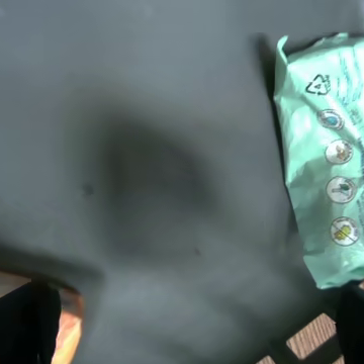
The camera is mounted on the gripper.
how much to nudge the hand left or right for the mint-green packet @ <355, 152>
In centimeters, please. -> 7.5 centimeters right
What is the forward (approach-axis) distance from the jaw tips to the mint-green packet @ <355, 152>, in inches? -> 2.8 inches
